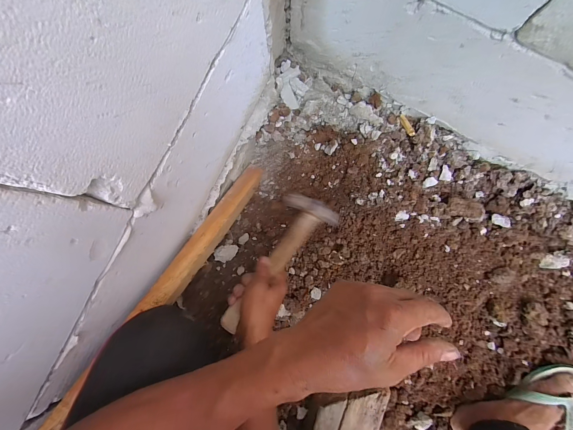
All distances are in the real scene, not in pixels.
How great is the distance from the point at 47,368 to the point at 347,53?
23.88 inches

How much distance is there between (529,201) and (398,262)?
0.276m

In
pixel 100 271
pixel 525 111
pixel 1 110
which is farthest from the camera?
pixel 525 111

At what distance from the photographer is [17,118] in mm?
152

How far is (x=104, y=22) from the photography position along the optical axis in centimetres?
17.3

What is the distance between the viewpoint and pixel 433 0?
31.8 centimetres

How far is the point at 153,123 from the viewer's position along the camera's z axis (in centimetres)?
26.2

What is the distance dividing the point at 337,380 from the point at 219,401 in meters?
0.097

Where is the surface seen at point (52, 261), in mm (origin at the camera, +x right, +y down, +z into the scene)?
(-200, 40, 223)

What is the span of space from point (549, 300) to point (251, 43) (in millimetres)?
727

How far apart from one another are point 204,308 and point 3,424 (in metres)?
0.284

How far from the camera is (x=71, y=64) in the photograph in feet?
0.545

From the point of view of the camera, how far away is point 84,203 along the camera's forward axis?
23.0 centimetres

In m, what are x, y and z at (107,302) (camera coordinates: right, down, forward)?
(-0.227, 0.111, 0.331)

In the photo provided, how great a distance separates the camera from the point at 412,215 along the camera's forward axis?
1.702ft

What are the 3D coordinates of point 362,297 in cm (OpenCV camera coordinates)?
(6.5, 7.1, 22.3)

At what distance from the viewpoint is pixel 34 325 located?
0.238 meters

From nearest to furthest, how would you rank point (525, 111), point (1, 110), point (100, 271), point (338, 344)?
point (1, 110) → point (338, 344) → point (100, 271) → point (525, 111)

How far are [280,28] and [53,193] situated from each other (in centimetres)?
43.9

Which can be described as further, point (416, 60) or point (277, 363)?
point (416, 60)

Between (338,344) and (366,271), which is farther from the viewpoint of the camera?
(366,271)

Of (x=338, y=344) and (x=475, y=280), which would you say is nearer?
(x=338, y=344)

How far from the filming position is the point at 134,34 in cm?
19.8
